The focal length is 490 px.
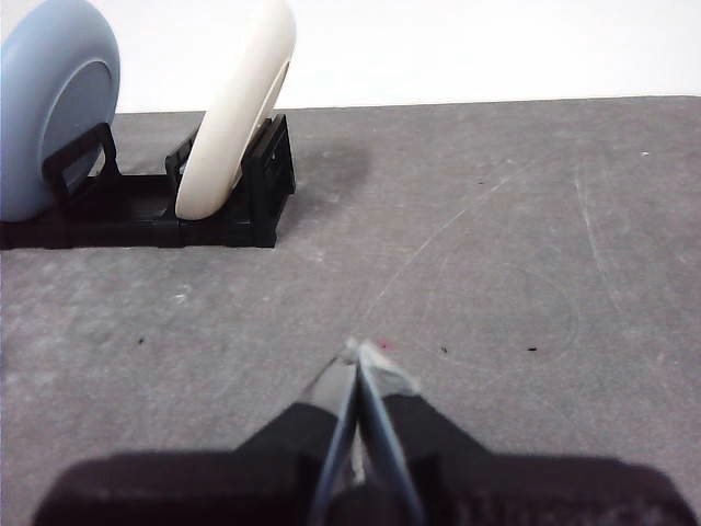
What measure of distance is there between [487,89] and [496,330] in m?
0.513

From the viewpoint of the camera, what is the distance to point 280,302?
0.349 m

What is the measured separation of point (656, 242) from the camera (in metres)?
0.388

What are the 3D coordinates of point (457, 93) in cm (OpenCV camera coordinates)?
(14.4, -24.7, 72.8)

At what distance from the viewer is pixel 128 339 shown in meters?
0.324

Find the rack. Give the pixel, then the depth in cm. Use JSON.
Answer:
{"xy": [165, 214], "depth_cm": 41.4}

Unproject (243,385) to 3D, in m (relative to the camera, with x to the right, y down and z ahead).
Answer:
(-0.067, 0.072, 0.286)

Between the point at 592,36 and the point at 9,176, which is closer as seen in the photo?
the point at 9,176

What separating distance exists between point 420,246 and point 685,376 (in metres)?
0.199

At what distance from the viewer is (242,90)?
0.323 meters

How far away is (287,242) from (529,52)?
492mm

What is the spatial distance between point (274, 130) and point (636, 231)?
0.311 meters

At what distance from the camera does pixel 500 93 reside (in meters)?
0.724

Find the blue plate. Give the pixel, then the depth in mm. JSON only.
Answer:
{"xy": [55, 104], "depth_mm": 369}

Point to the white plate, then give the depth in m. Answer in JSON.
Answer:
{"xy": [236, 104], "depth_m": 0.323}

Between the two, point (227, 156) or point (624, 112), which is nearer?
point (227, 156)

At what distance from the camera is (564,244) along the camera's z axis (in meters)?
0.394

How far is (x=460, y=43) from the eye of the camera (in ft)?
2.277

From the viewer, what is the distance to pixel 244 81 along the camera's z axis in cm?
32.3
